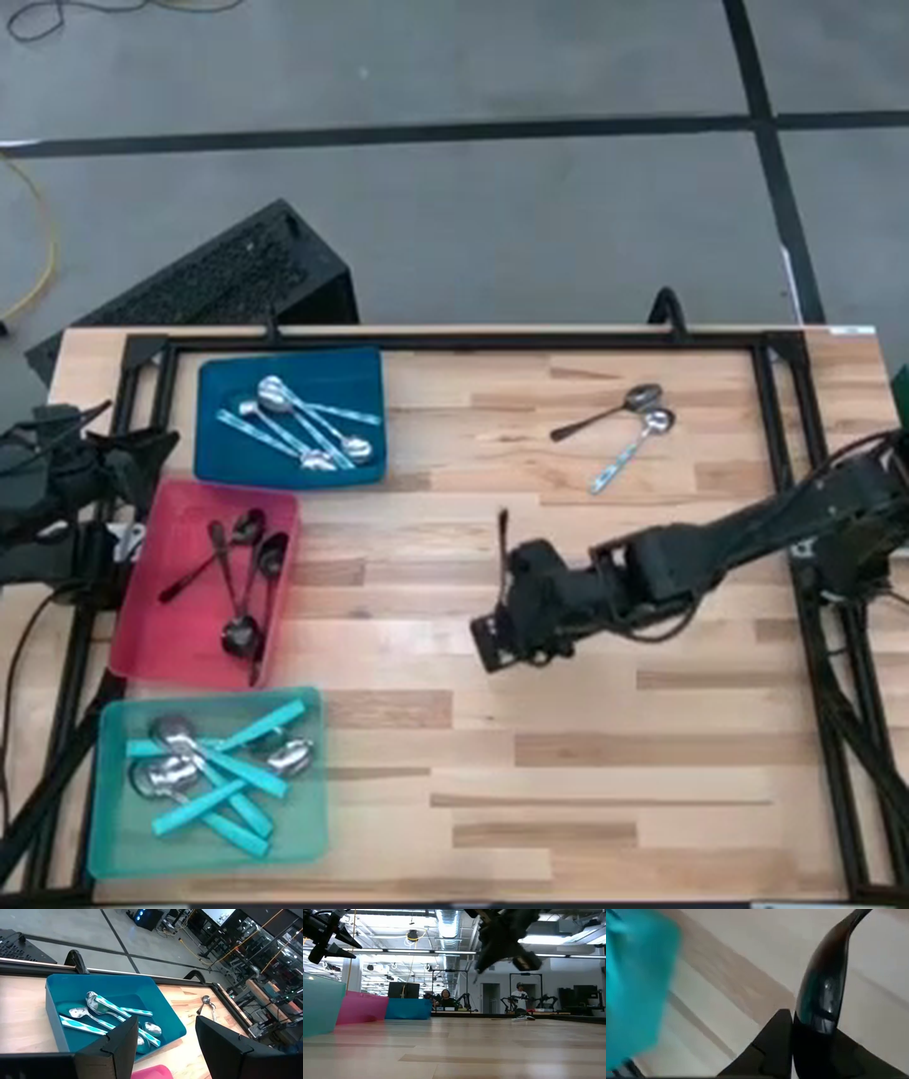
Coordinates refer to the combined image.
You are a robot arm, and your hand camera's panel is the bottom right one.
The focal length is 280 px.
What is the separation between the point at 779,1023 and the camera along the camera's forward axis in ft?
0.295

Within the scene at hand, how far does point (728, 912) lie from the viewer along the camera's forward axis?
0.860 ft

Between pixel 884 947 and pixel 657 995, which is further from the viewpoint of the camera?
pixel 657 995

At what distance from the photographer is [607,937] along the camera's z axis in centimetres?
37.6

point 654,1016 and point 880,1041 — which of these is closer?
point 880,1041

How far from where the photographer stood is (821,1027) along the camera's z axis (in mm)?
83

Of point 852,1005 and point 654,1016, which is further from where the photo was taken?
point 654,1016

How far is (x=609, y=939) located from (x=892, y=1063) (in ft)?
1.194

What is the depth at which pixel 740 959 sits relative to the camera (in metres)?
0.262

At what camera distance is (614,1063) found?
0.355 meters

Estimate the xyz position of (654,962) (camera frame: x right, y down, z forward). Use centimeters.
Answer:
(-11.8, -3.7, 32.5)

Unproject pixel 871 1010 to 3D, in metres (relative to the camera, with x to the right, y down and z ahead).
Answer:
(0.079, 0.011, 0.195)

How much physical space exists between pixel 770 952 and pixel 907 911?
11.0cm

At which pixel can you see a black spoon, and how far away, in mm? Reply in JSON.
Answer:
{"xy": [831, 981], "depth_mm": 82}

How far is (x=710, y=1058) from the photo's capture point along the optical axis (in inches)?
12.05

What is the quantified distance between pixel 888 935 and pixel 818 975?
12.3 cm

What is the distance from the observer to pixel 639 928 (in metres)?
0.306

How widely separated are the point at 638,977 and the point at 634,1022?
0.057 meters
